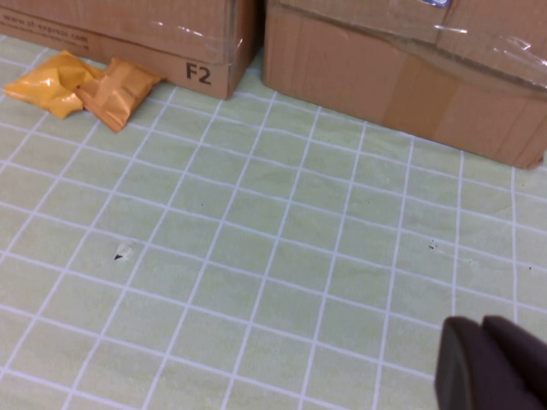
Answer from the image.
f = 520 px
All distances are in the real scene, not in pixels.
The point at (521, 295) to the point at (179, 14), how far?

Close to 37.6 centimetres.

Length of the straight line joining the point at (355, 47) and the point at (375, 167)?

Close to 11.1 centimetres.

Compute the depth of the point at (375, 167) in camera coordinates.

Somewhere near 49.2 centimetres.

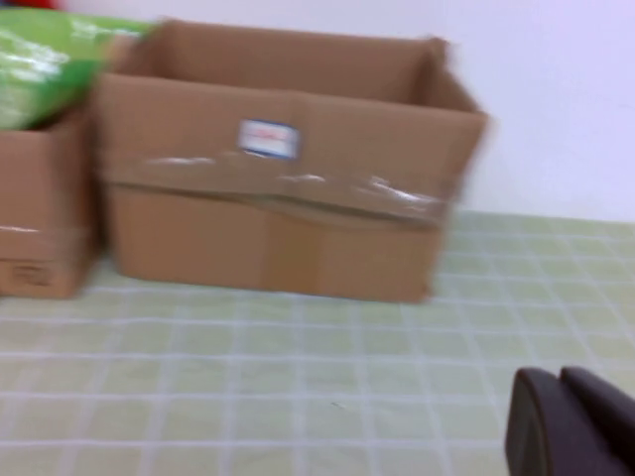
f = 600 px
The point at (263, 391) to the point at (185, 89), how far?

Close to 22.6 centimetres.

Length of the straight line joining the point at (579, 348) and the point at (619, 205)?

Close to 26.9 centimetres.

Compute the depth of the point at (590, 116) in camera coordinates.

Somewhere near 65.1 centimetres.

